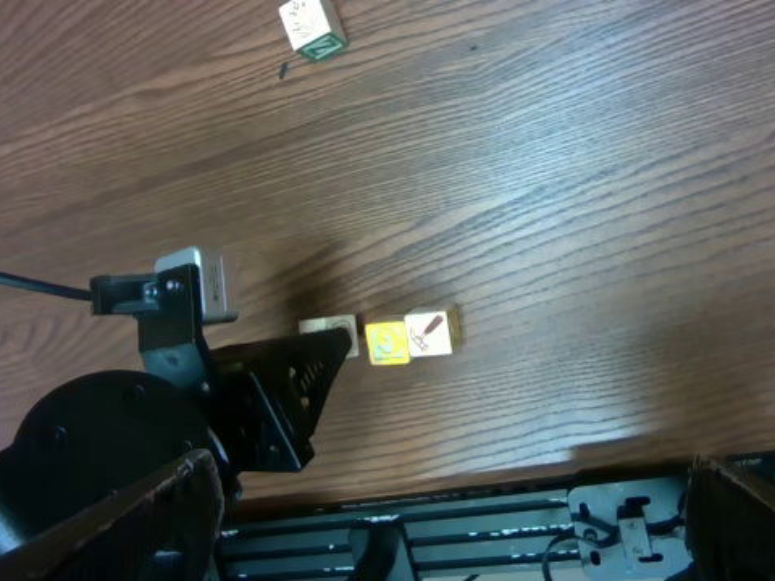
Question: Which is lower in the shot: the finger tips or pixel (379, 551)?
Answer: pixel (379, 551)

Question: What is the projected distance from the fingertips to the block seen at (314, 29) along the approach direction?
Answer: 31.4 cm

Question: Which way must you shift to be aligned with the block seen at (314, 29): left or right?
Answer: left

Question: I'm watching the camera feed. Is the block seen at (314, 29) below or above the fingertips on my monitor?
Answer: above

